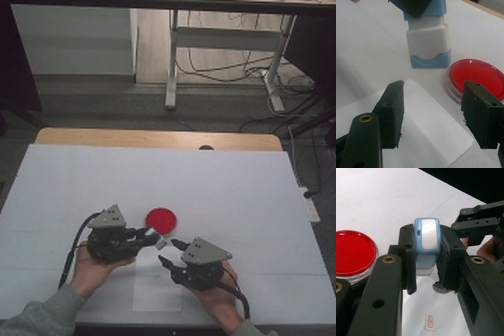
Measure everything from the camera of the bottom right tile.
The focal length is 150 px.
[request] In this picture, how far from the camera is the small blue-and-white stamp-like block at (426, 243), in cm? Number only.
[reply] 9.7
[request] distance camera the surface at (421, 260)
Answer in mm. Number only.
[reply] 102
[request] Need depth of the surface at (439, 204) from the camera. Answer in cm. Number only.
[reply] 37.2
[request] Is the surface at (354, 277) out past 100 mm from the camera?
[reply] yes
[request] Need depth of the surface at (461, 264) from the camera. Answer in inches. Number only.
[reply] 3.3
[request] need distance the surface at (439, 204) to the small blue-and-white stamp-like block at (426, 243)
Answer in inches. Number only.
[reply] 11.8
